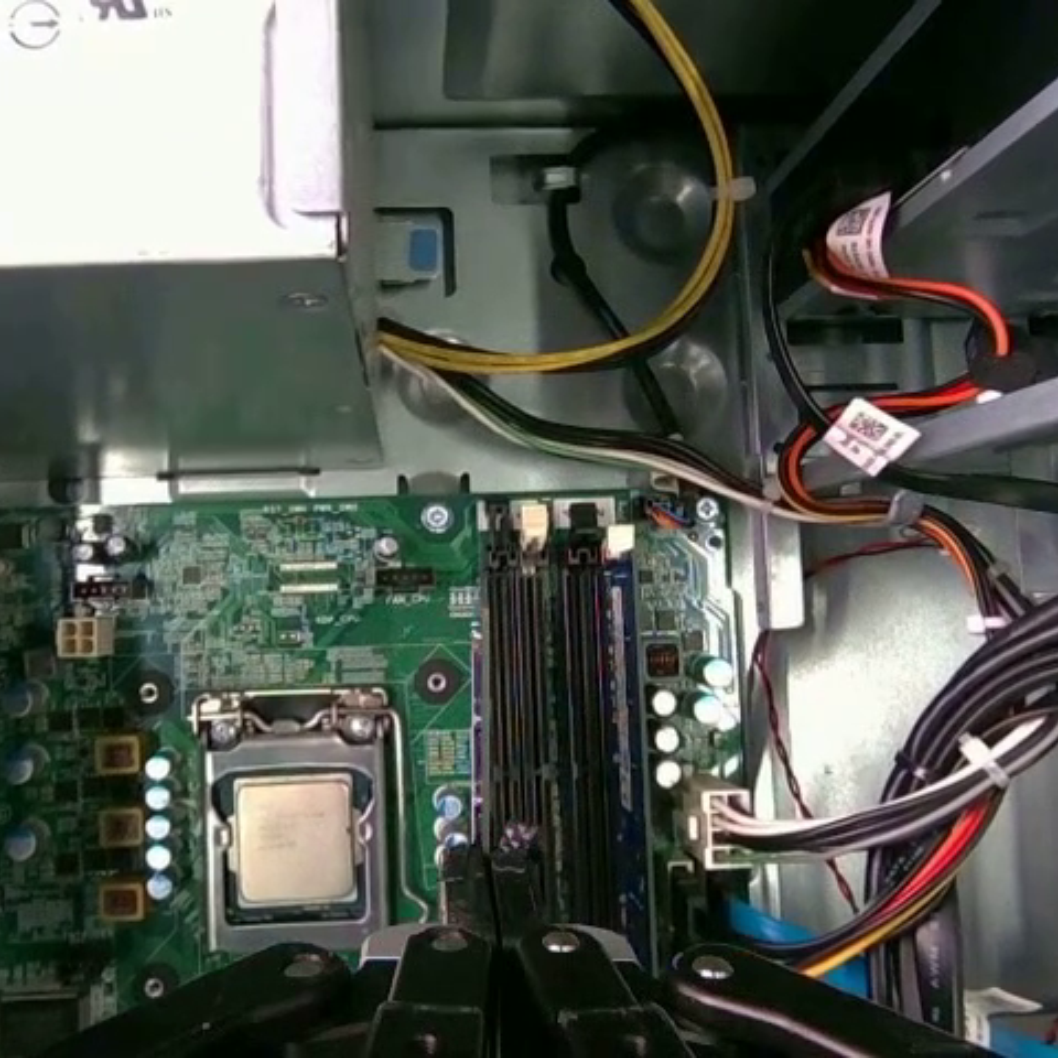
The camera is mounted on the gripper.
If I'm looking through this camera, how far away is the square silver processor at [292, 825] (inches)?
~8.7 inches

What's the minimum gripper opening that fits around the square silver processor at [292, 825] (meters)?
~0.031 meters

